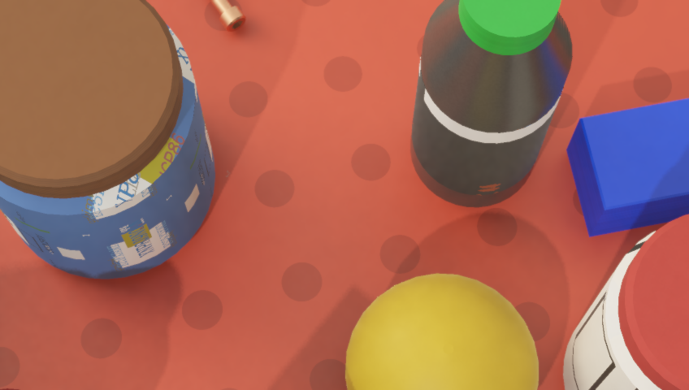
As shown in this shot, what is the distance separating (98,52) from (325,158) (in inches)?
4.95

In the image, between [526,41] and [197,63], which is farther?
[197,63]

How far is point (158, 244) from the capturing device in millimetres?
510

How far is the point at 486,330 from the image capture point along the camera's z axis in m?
0.464

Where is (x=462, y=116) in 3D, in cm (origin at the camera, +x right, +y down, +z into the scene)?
(3.9, -2.6, 46.3)

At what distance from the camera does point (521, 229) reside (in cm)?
54.1

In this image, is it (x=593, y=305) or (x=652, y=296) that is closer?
(x=652, y=296)

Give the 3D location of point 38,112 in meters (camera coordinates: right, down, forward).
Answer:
(-0.096, -0.026, 0.444)

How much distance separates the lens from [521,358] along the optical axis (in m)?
0.469

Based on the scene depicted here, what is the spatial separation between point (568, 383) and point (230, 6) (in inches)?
7.79

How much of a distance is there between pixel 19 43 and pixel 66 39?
15 mm

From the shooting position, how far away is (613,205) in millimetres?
508

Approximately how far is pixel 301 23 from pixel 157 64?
0.129 meters

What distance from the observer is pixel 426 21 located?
56.9 centimetres

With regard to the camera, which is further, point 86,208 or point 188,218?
point 188,218

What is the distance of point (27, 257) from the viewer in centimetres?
53.7

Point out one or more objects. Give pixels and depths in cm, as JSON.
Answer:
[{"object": "bottle", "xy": [487, 96], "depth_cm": 45.0}]

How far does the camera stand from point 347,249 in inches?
21.20
